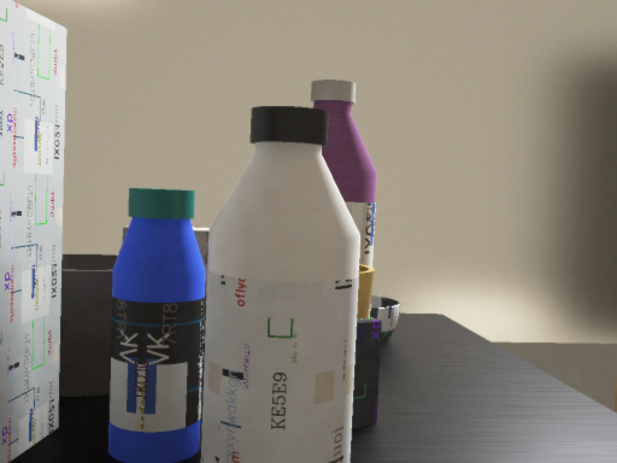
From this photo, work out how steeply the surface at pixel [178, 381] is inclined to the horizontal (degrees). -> 90
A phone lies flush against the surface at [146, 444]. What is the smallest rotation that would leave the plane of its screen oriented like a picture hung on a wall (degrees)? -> 0
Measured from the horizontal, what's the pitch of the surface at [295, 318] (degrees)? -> 90
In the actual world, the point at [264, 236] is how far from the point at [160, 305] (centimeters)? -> 8.4
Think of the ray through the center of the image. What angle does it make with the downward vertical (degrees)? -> 87
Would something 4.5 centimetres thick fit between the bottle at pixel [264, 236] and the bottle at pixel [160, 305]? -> no
